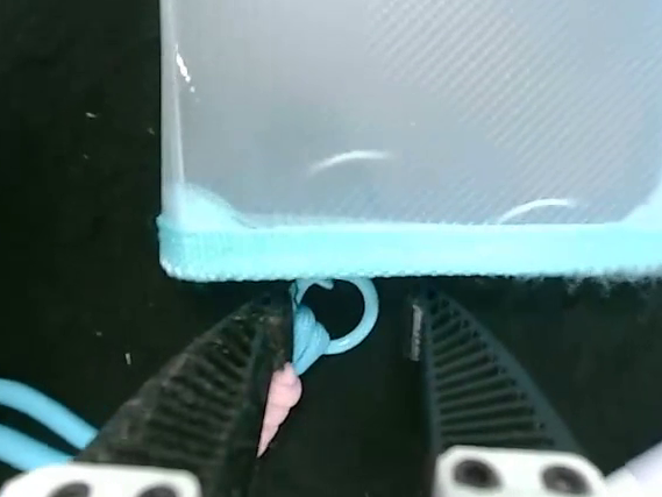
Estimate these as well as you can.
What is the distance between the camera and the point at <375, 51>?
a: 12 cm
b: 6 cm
a

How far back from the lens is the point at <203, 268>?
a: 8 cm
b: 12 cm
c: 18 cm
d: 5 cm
b

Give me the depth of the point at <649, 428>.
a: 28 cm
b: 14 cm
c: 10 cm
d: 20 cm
b

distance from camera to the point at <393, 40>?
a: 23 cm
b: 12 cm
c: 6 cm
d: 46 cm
b

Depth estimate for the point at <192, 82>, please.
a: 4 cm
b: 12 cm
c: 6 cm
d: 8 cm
b

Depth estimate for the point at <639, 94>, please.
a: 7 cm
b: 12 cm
b

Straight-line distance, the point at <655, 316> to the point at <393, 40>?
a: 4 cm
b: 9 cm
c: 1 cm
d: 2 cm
b

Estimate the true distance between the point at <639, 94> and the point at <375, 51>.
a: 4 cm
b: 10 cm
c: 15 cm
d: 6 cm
d

